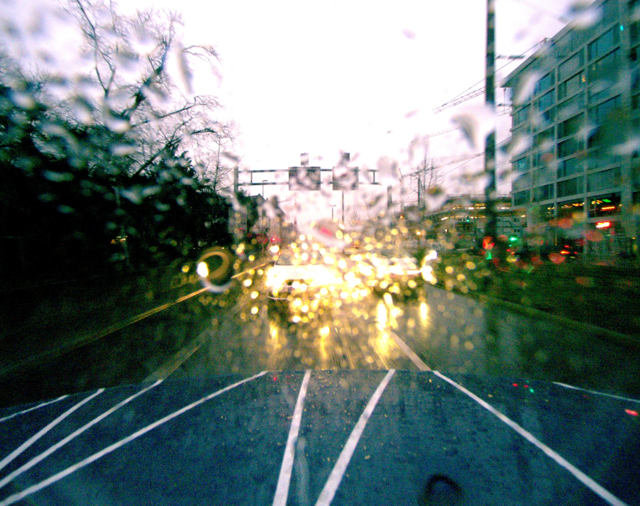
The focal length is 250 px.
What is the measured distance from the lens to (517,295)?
7.23m

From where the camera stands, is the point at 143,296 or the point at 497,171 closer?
the point at 143,296

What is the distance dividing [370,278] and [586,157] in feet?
158

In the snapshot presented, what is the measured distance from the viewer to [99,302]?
5.27 m

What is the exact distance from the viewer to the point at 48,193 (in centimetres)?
846

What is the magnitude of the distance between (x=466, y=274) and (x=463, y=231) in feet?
259

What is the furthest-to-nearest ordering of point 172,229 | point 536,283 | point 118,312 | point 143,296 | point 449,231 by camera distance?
point 449,231
point 172,229
point 536,283
point 143,296
point 118,312

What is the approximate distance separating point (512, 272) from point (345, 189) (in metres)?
10.9

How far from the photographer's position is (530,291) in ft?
25.9

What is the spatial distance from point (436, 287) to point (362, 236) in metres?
31.0

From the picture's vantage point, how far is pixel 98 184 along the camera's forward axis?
926cm

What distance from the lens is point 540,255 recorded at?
63.2 feet

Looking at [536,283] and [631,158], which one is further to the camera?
[631,158]

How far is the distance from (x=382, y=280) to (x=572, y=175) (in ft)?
159

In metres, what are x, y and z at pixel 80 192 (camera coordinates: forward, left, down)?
(8.50, 8.66, -2.18)

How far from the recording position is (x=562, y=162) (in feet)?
132

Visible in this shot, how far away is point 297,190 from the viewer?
58.7 feet

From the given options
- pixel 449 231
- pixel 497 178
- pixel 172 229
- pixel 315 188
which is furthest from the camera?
pixel 449 231

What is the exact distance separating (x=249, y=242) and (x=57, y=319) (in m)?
22.1

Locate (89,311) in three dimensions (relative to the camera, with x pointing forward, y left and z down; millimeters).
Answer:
(5010, 4836, 1219)

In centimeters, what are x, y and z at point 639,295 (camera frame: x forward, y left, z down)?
(720, -870, 114)

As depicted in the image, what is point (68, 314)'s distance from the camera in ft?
15.0

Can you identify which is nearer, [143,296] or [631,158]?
[143,296]
